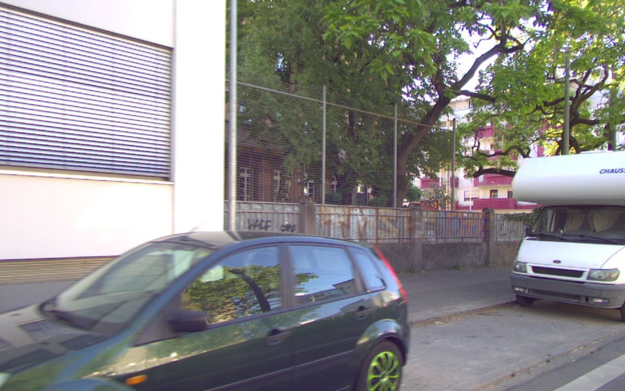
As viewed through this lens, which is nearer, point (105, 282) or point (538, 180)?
point (105, 282)

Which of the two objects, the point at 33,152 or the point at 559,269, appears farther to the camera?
the point at 559,269

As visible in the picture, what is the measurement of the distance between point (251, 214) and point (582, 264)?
6017 millimetres

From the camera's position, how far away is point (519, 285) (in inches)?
341

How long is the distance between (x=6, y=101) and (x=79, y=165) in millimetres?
1291

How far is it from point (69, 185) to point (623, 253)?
28.8ft

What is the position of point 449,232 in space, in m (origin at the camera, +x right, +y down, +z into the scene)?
(4.05, 1.05, 14.41)

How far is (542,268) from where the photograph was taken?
871 centimetres

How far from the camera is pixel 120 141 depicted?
797 cm

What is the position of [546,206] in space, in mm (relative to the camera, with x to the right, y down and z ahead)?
(4605, 221, 9622)

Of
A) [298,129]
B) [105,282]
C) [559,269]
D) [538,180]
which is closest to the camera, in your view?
[105,282]

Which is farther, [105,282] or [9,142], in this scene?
[9,142]

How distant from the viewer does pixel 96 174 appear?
7.78 metres

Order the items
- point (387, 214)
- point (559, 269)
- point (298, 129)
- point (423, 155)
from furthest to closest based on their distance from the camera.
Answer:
point (423, 155)
point (387, 214)
point (298, 129)
point (559, 269)

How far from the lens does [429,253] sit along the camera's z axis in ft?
44.7

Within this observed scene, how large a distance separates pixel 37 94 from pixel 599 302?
921 cm

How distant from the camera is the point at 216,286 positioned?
423 centimetres

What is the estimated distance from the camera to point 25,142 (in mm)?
7074

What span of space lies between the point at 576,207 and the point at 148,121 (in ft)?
27.9

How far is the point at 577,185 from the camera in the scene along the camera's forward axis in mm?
8594

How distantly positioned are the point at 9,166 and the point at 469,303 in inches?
303

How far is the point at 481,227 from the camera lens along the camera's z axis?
15.6 m

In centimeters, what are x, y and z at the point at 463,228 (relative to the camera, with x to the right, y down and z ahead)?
(463, 97, 1491)
